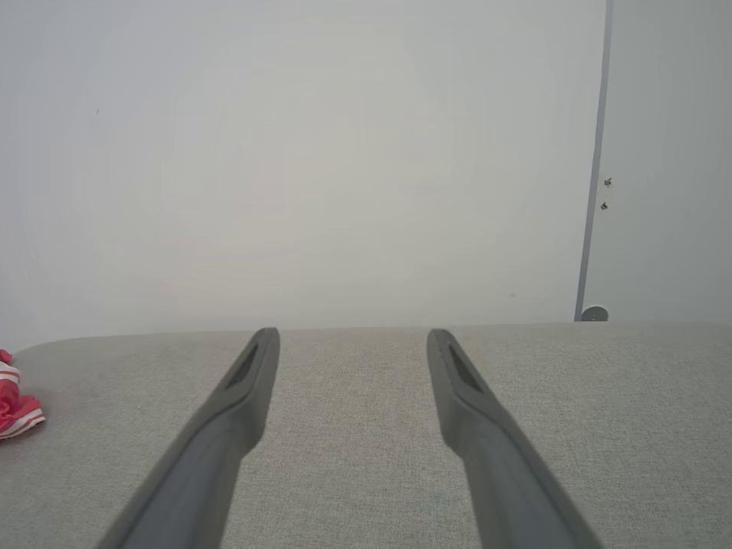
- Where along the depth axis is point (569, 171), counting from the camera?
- 0.553 meters.
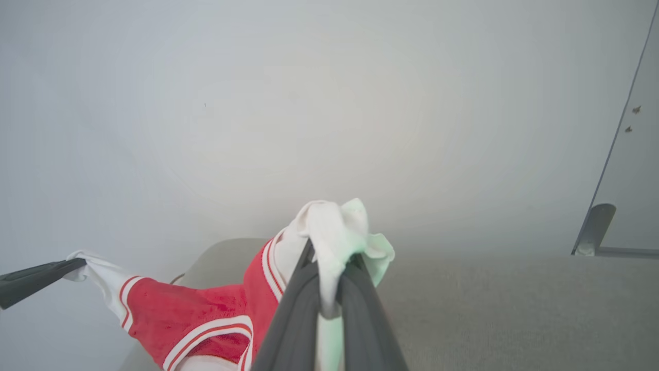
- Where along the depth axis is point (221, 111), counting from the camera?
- 0.580 meters.
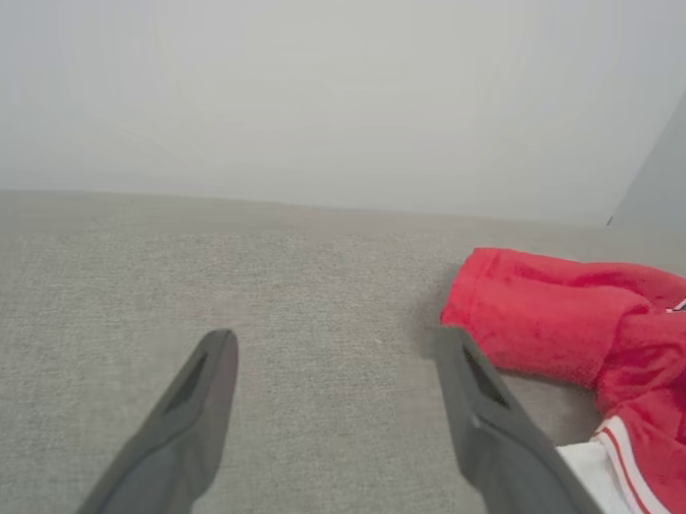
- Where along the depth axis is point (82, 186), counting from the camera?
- 0.533 meters.
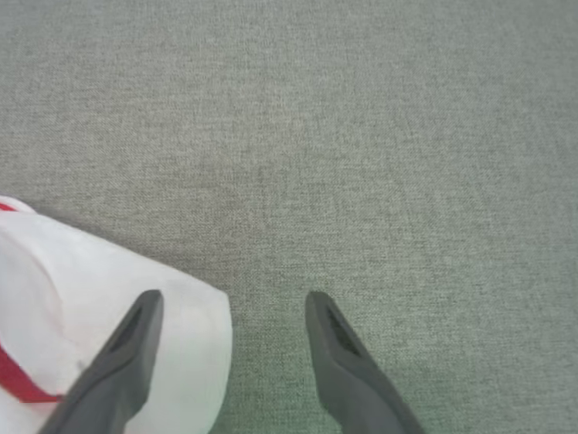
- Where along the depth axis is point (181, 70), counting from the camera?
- 0.180 meters.
